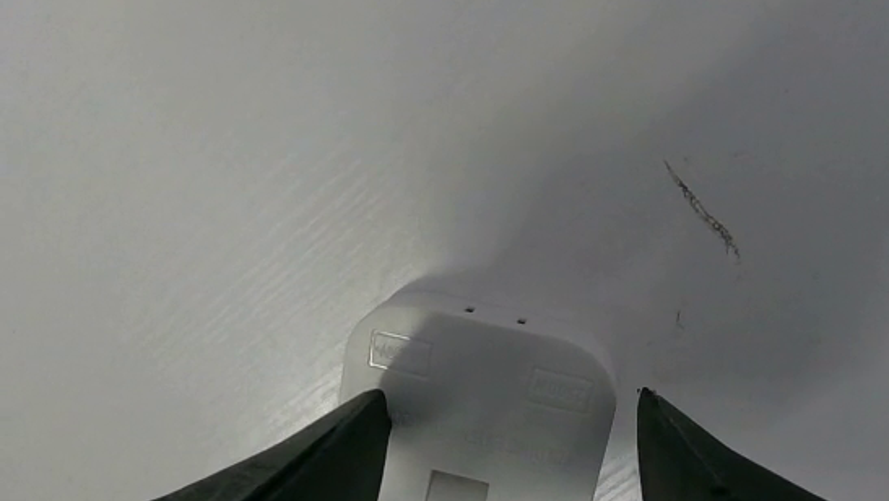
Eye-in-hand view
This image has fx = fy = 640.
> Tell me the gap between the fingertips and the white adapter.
roughly 5 mm
